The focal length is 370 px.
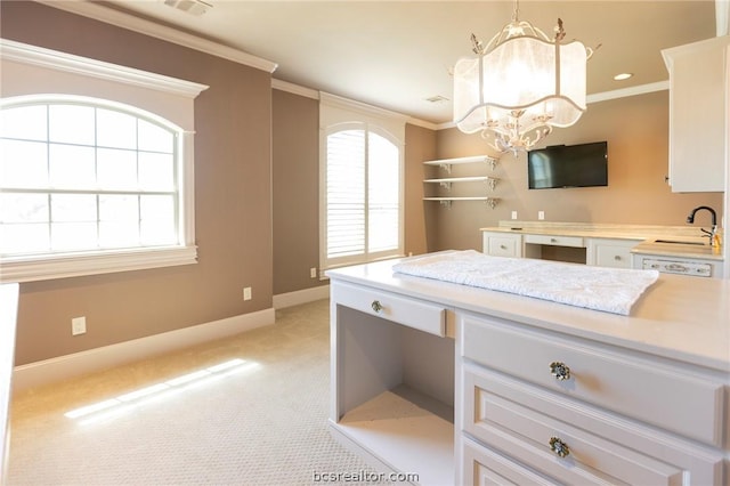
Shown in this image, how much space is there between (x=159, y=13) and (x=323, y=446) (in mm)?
3088

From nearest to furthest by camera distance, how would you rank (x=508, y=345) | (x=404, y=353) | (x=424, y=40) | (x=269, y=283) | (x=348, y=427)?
(x=508, y=345)
(x=348, y=427)
(x=404, y=353)
(x=424, y=40)
(x=269, y=283)

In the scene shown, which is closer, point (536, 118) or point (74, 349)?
point (536, 118)

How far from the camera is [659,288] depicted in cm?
138

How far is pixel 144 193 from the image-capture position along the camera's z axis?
116 inches

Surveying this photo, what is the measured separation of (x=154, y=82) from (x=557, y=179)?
179 inches

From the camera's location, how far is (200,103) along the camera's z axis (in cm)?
314

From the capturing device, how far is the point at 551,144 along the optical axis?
4941 mm

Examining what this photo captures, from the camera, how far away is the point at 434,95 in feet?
15.3

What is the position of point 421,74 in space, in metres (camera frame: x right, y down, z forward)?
(0.60, -1.80, 3.93)

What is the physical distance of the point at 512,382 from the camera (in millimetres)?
1146

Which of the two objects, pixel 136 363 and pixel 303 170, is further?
pixel 303 170

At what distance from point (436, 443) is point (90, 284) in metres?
2.58

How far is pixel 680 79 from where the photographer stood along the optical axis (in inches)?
110

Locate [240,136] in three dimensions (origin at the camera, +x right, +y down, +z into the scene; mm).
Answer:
(-1158, -989, 3418)

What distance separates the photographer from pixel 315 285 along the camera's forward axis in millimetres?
4688

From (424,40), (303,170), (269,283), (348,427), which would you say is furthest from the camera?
(303,170)

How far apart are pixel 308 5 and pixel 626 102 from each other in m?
3.89

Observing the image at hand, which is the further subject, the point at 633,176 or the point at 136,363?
the point at 633,176

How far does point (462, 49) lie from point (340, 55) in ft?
3.65

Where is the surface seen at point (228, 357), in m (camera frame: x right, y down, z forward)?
(-1.07, 0.90, 2.89)

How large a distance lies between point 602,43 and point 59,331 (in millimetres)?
4798

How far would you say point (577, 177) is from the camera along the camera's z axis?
15.0 ft
